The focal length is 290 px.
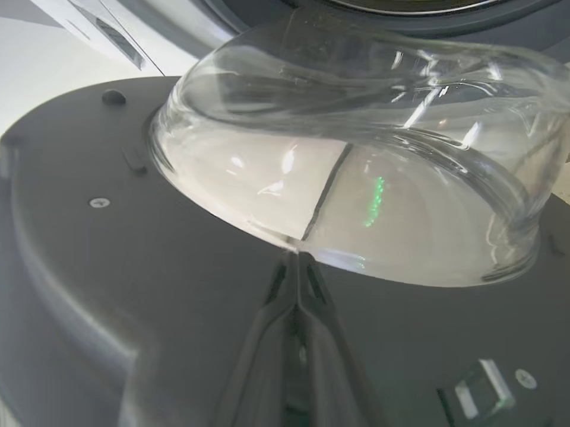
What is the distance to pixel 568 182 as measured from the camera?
1.292 ft

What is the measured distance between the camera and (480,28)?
0.295 meters

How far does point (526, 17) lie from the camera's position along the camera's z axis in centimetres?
25.5

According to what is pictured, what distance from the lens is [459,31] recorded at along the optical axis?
30.8cm

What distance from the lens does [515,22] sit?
0.861 feet

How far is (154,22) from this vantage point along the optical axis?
0.278 m

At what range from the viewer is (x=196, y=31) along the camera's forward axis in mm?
281
